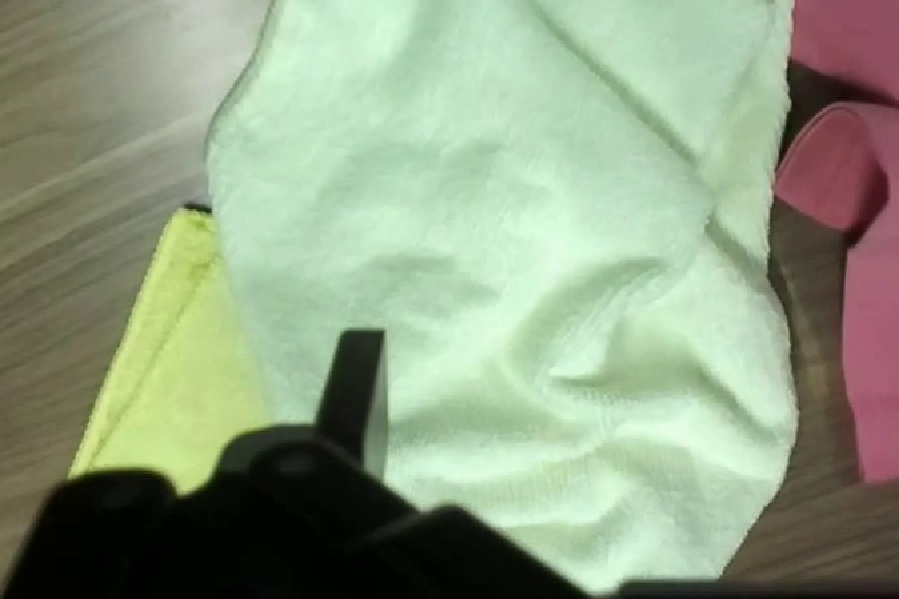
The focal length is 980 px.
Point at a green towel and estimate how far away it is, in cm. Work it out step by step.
Position in the image: (516, 146)
Edges: (231, 92), (769, 261)
Size in pixels = sqrt((769 - 231)^2 + (261 - 92)^2) = 564 px
Real size ≈ 18.6 cm
Distance = focal length * real size / size in pixels = 980 * 18.6 / 564 = 32.3 cm
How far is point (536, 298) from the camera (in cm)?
29.4
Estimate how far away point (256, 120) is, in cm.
32.9
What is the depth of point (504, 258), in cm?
29.5
